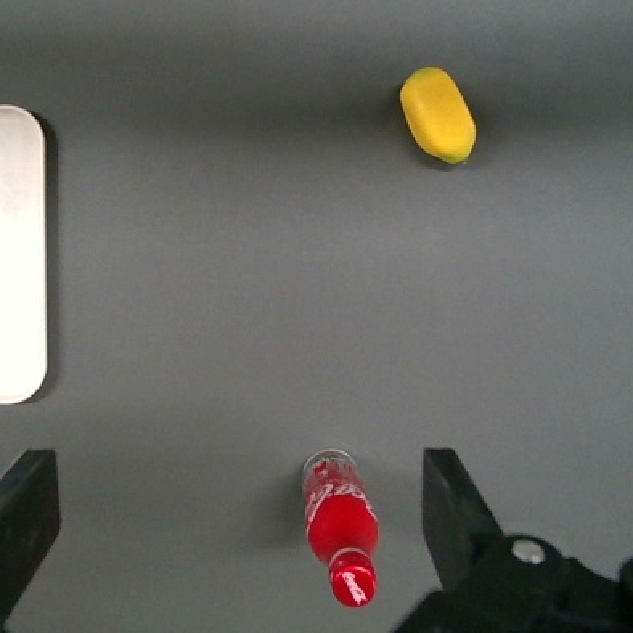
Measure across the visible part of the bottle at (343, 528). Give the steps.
Physical span: about 5.0 cm
Endpoints: (308, 542), (375, 516)
Span in pixels = sqrt((375 - 308)^2 + (542 - 516)^2) = 72 px
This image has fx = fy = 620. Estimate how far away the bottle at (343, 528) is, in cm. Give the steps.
Depth = focal length * physical span / span in pixels = 620 * 5.0 / 72 = 43.1 cm
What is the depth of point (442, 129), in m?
0.517
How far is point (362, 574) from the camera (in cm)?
37.1
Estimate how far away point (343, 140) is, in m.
0.560
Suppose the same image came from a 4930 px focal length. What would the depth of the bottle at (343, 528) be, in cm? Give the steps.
Depth = focal length * physical span / span in pixels = 4930 * 5.0 / 72 = 342.4 cm
